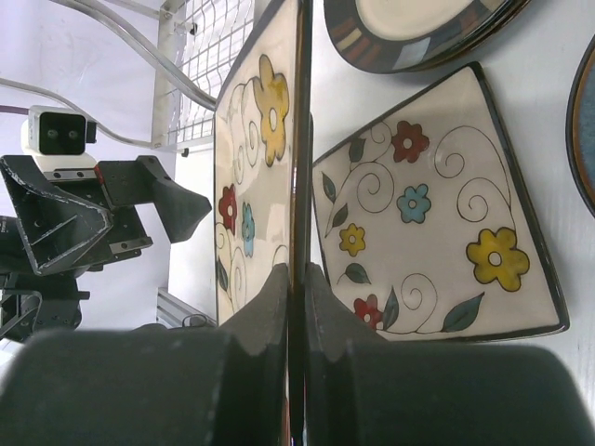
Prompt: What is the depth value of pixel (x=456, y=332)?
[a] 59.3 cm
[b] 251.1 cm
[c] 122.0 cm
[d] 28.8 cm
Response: d

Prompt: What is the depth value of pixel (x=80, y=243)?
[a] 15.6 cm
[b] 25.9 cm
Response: b

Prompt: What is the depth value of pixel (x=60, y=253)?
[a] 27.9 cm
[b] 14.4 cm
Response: a

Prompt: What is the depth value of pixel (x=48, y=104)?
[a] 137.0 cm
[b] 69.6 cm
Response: b

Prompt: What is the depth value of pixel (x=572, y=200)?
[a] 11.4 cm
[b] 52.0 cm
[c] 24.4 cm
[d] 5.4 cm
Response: c

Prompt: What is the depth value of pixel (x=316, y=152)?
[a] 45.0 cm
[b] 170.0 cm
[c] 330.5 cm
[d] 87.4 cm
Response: a

